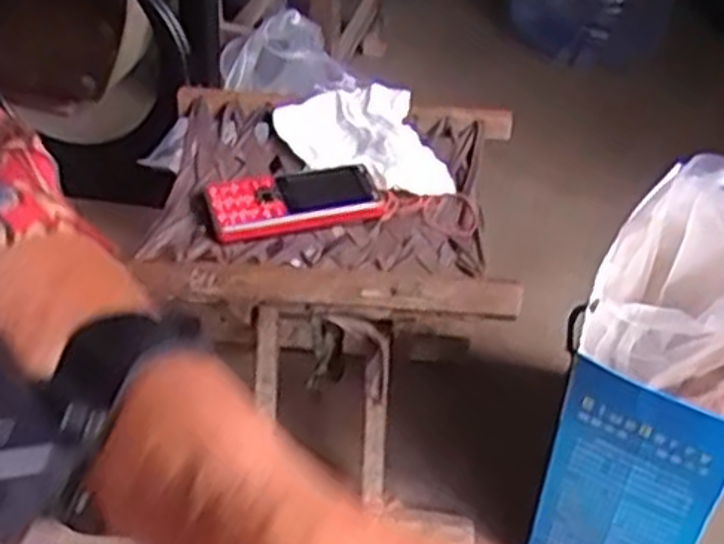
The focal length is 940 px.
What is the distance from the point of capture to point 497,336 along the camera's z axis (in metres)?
1.201

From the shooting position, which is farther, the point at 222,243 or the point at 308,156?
the point at 308,156

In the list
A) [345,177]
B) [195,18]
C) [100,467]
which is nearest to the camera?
[100,467]

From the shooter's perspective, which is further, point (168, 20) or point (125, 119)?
point (125, 119)

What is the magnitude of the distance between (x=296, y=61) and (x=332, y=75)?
4.5 cm

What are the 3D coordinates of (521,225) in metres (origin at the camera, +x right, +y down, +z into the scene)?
(0.201, -0.059, 1.190)

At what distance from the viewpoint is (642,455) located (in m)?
0.655

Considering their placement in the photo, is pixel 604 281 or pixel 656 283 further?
pixel 656 283

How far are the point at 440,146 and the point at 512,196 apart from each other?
1.478ft

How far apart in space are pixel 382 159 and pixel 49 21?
586mm

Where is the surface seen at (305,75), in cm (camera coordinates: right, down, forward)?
(-6.7, -23.2, 110.3)

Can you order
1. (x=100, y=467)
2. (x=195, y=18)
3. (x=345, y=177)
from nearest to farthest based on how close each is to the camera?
(x=100, y=467), (x=345, y=177), (x=195, y=18)

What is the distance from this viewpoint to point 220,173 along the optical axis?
0.737m

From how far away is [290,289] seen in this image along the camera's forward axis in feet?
2.071

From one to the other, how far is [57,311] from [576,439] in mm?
471

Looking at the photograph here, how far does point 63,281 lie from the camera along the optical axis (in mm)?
314

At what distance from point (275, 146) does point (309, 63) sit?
383 mm

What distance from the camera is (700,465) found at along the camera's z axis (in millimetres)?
627

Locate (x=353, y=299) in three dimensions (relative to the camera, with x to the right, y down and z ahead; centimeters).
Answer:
(-0.6, 1.8, 62.8)

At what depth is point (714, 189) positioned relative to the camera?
75.5cm

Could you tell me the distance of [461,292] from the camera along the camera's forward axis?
623mm

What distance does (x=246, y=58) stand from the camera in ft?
3.603

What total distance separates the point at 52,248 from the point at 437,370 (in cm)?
69.8
